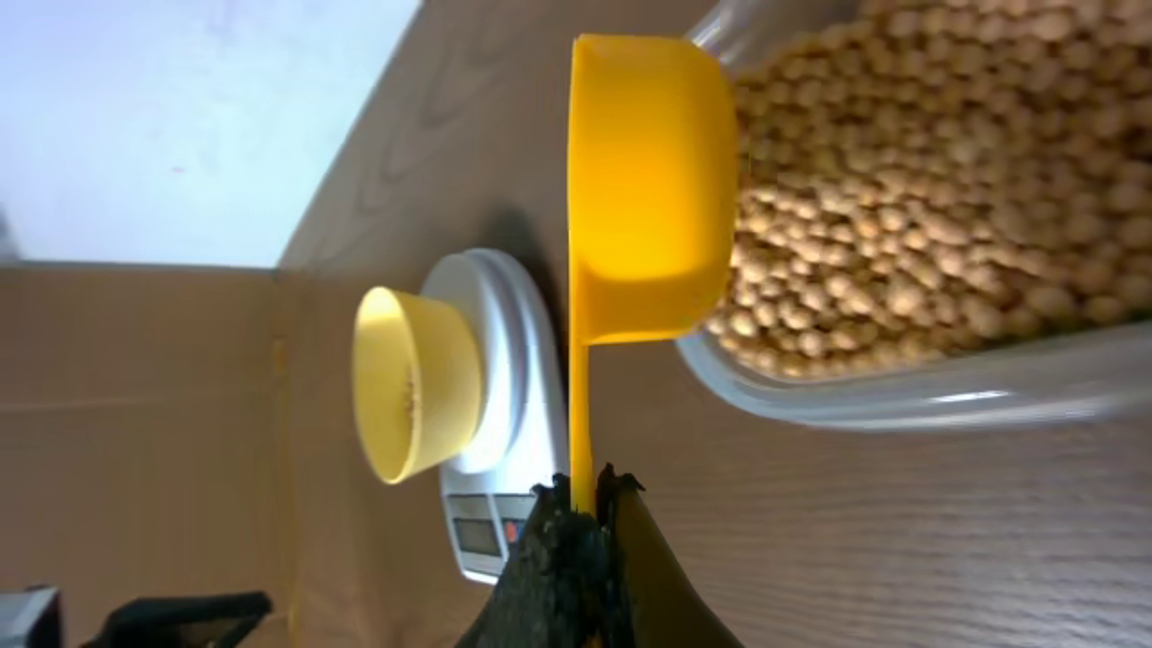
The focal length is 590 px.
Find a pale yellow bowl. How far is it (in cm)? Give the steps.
Pixel: (418, 380)
Edge pixels: (417, 297), (417, 472)
Apparent span = 472 - 297 = 175 px
Actual span ≈ 9.8 cm
Depth = focal length · actual span / apparent span = 590 · 9.8 / 175 = 33.0 cm
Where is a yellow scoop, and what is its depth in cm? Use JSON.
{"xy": [650, 110], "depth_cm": 10.1}
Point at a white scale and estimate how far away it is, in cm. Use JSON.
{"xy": [513, 456], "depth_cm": 34.7}
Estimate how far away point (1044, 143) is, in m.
0.13
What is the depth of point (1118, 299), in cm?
11.6
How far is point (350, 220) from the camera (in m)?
0.69
